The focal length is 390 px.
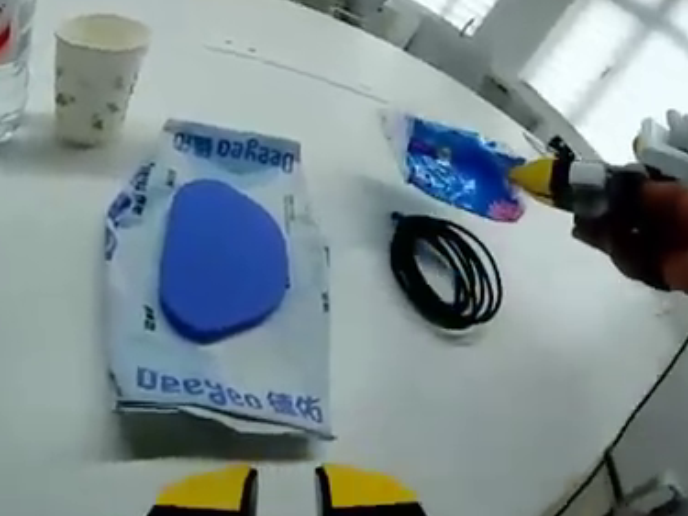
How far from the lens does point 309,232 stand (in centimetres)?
25.7

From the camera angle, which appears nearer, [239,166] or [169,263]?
[169,263]

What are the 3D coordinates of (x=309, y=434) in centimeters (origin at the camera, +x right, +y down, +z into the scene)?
(-1.4, 8.0, 16.4)

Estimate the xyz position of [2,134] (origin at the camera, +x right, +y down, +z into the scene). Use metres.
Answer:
(-0.223, -0.093, 0.176)

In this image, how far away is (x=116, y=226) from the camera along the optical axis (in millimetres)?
187

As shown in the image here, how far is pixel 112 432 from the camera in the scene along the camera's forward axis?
0.420 feet

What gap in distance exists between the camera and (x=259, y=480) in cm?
15.0

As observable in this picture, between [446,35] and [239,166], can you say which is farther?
[446,35]

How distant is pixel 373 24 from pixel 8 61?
3472 millimetres

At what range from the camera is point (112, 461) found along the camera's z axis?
0.120 metres

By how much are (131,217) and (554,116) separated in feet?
9.711

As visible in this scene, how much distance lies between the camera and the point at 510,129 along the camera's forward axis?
1.258 m

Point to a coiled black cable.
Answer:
(448, 270)

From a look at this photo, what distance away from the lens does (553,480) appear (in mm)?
253

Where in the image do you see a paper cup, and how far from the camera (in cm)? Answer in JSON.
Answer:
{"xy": [96, 78], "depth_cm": 17.8}

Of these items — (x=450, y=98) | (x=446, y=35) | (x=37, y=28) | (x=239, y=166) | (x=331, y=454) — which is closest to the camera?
(x=331, y=454)

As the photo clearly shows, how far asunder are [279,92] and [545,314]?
0.406 m

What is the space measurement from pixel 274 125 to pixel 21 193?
240 mm

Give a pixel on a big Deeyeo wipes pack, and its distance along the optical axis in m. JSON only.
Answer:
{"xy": [219, 278], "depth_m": 0.198}

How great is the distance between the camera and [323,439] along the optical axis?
0.170 meters
